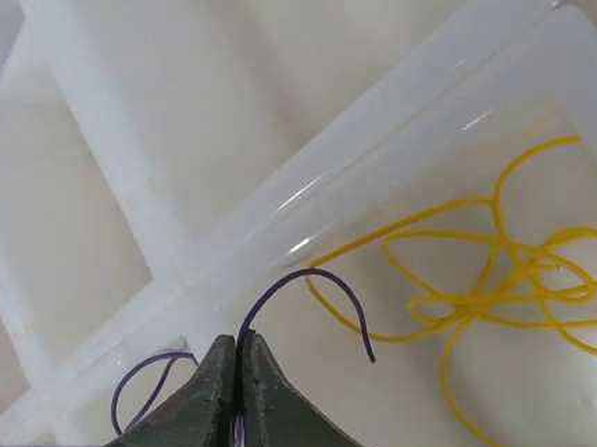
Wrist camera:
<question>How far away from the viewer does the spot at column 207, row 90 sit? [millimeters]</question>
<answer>I'd say 182 millimetres.</answer>
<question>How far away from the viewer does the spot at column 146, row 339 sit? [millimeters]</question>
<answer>I'd say 178 millimetres.</answer>
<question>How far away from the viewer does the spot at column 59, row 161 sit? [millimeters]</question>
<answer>I'd say 268 millimetres.</answer>
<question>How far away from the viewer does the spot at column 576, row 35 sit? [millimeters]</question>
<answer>I'd say 99 millimetres.</answer>
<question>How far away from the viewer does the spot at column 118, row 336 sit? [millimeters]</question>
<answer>I'd say 188 millimetres.</answer>
